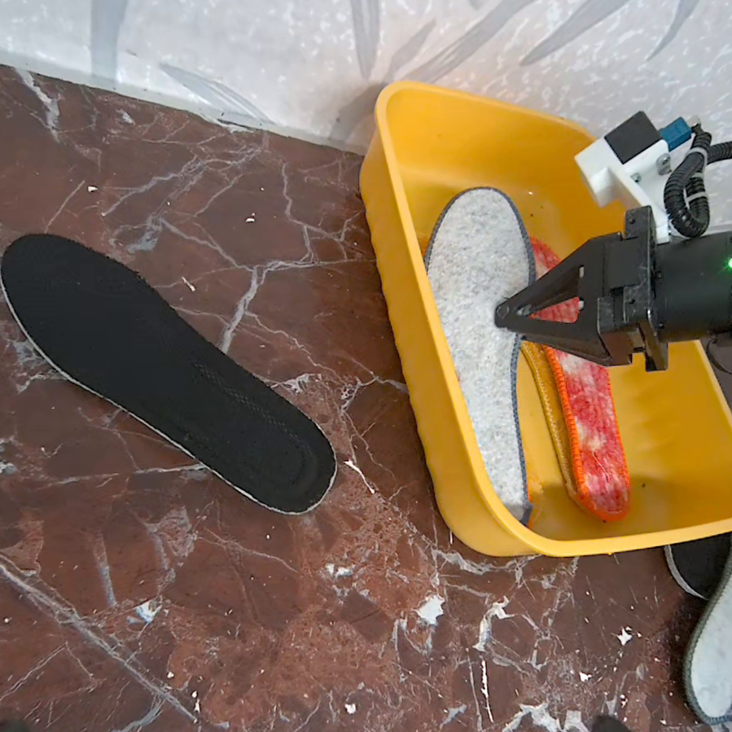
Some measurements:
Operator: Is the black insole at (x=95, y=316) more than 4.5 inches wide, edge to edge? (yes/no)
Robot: No
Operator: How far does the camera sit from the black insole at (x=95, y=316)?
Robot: Approx. 13.1 inches
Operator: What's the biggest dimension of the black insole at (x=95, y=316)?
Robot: Approx. 9.3 inches
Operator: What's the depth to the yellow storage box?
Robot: Approx. 18.6 inches
